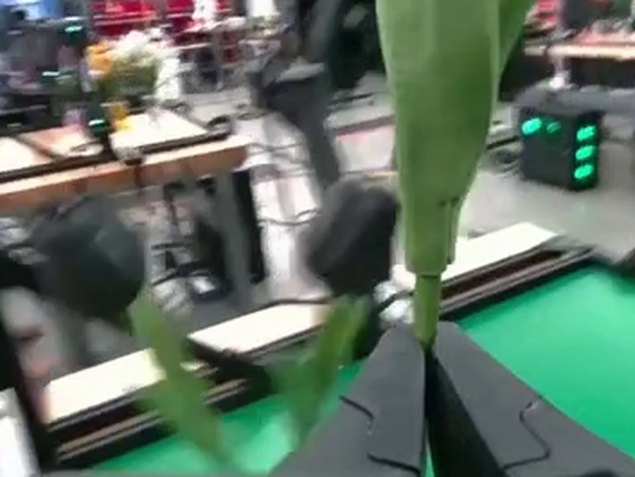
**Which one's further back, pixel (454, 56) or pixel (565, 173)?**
Pixel (565, 173).

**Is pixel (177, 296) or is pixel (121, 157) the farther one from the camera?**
Pixel (177, 296).

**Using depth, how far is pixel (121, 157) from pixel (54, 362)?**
0.8 m.

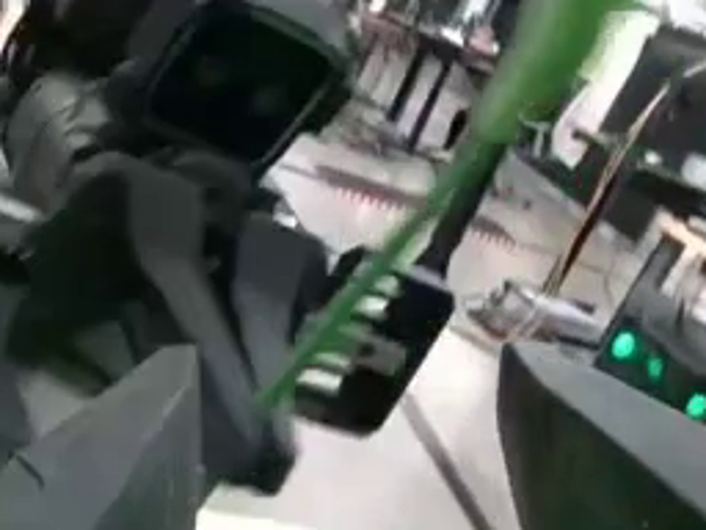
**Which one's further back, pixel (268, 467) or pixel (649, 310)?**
Pixel (649, 310).

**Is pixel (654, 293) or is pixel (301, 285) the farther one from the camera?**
Pixel (654, 293).

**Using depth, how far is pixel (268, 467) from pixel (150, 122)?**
0.1 m.

